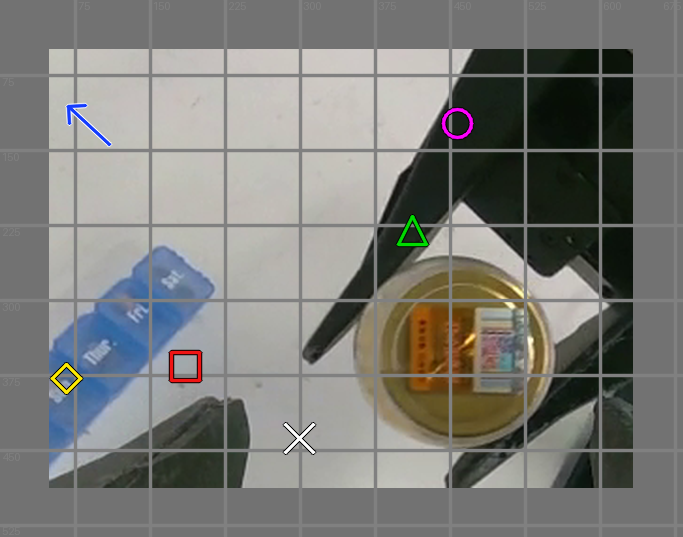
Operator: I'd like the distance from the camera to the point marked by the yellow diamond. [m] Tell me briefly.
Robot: 0.361 m.
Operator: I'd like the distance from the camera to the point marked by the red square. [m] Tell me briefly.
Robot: 0.410 m, roughly.
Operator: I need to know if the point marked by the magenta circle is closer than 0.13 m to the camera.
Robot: no
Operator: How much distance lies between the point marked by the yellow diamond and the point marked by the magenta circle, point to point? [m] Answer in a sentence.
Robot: That's roughly 0.253 m.
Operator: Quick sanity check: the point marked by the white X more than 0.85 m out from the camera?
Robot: no
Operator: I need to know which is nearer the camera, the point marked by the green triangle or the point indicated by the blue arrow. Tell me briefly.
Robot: Looks like the point marked by the green triangle.
